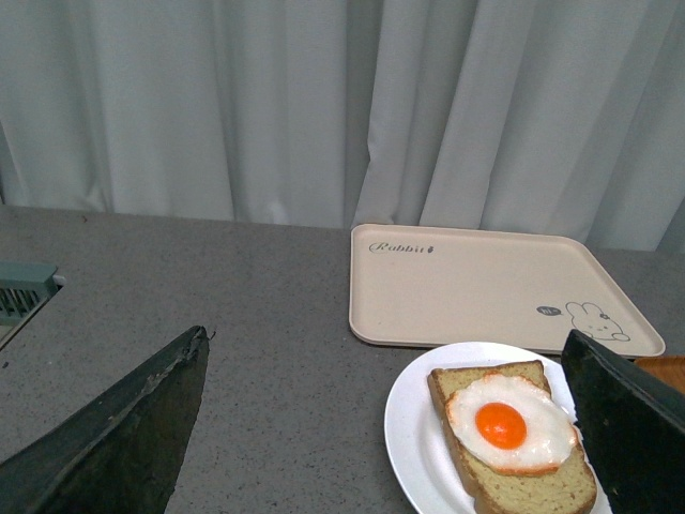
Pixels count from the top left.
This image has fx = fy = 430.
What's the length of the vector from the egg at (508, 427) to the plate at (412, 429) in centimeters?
Roughly 8.0 cm in a straight line.
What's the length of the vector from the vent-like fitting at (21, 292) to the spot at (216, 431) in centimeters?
Roughly 34.7 cm in a straight line.
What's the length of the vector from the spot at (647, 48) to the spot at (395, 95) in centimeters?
Roughly 32.8 cm in a straight line.
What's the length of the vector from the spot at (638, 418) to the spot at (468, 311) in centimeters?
Roughly 48.7 cm in a straight line.
